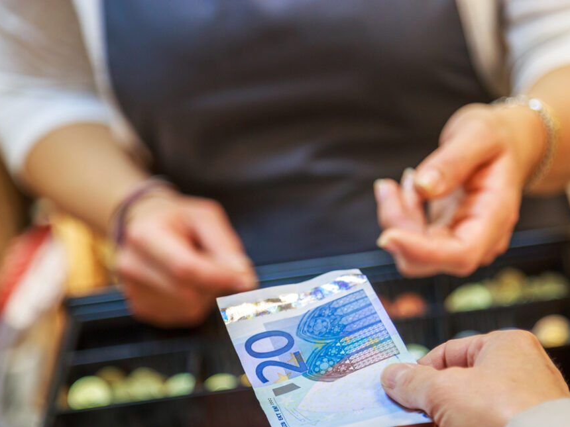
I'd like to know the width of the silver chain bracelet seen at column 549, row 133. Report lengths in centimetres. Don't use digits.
Six centimetres
